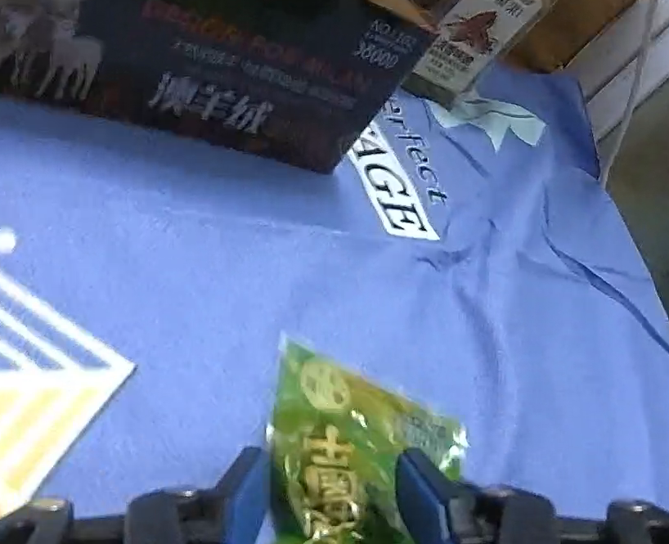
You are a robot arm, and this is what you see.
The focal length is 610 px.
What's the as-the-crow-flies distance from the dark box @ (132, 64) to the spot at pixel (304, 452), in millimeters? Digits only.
142

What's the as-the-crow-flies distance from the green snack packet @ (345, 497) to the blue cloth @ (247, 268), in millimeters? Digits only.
88

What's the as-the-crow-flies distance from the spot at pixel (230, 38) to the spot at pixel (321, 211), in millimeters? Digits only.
82

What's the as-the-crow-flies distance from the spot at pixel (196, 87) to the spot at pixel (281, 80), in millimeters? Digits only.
33

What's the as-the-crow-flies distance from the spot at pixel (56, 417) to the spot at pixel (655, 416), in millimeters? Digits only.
335

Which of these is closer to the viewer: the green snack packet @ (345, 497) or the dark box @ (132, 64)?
green snack packet

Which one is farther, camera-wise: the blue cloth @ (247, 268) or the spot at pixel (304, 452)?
blue cloth @ (247, 268)

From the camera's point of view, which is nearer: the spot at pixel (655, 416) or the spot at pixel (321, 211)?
spot at pixel (321, 211)

